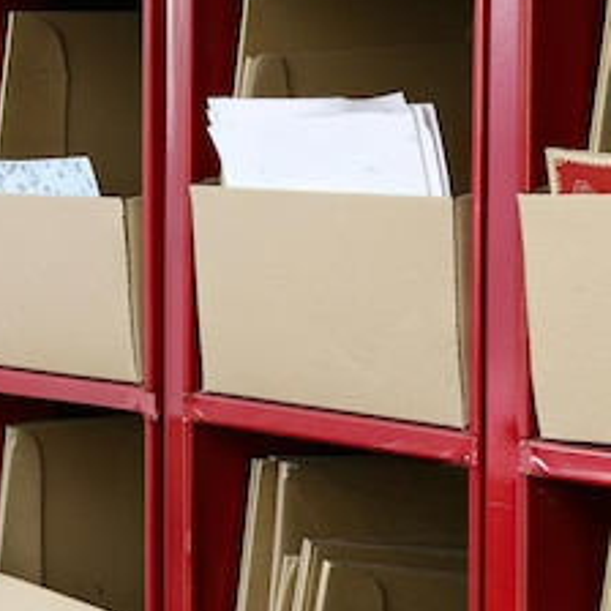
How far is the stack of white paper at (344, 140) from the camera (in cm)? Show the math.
Edges: (213, 146), (443, 146)
True size ≈ 17.7 cm
Size in the image = 443 - 213 = 230 px
Focal length ≈ 2290 px
Depth = focal length * true size / size in the image = 2290 * 17.7 / 230 = 176.2 cm
